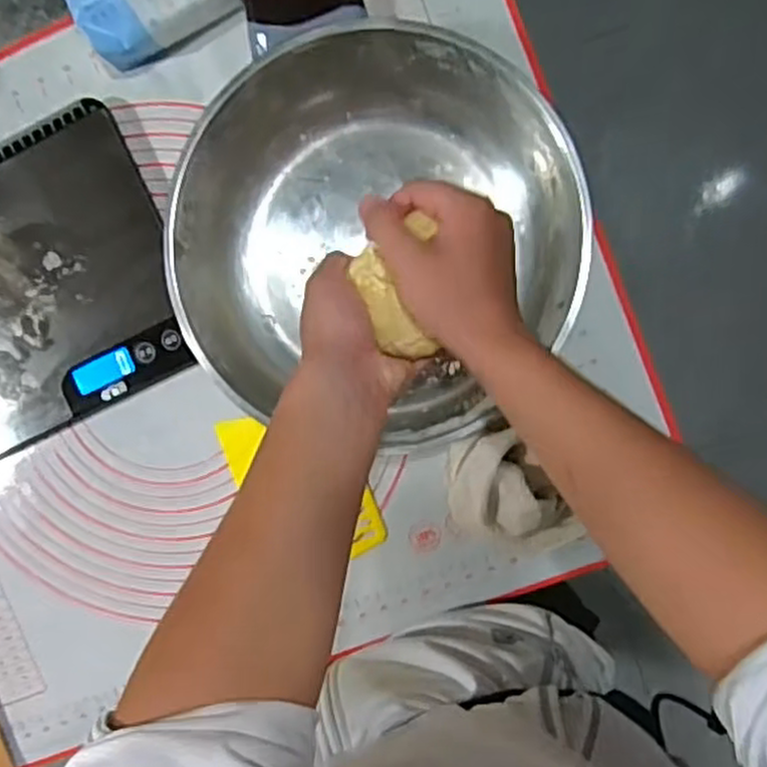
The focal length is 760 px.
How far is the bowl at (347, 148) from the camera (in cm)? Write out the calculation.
Edge pixels: (163, 232), (593, 232)
Actual size ≈ 33.7 cm
Apparent size = 593 - 163 = 430 px
Depth = focal length × actual size / apparent size = 760 × 33.7 / 430 = 59.6 cm
